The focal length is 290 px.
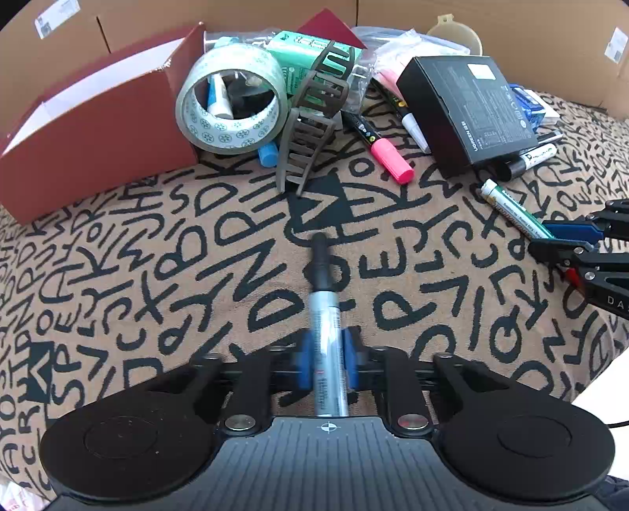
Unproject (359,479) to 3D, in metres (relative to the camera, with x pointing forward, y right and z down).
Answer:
(0.044, 0.006, 0.040)

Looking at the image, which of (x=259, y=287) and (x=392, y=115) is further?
(x=392, y=115)

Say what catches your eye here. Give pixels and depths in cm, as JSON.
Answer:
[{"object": "red open box", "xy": [98, 130], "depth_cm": 17.7}, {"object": "black cap", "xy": [321, 267], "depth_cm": 18.0}, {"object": "tape roll", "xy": [231, 113], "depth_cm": 26.6}, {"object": "pink highlighter", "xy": [389, 157], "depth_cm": 22.2}]

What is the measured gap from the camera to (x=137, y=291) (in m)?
0.184

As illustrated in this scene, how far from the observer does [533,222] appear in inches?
7.32

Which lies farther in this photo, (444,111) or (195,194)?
(195,194)

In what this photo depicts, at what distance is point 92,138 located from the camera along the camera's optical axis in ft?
0.592

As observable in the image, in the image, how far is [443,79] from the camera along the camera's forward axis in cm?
18.6

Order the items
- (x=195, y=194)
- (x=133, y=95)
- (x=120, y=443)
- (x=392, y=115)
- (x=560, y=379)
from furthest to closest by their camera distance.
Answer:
(x=392, y=115) → (x=195, y=194) → (x=133, y=95) → (x=560, y=379) → (x=120, y=443)

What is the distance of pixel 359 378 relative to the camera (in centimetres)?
10.0

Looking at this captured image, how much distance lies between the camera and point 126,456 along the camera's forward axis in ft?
0.133

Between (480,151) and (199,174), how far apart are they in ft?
0.784

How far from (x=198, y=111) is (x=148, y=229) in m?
0.113

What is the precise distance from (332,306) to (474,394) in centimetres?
10.3

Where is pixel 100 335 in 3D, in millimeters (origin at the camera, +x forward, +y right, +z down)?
(165, -168, 51)

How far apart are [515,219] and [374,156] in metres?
0.131

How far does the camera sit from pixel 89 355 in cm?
15.7

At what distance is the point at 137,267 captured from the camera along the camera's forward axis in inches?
7.67
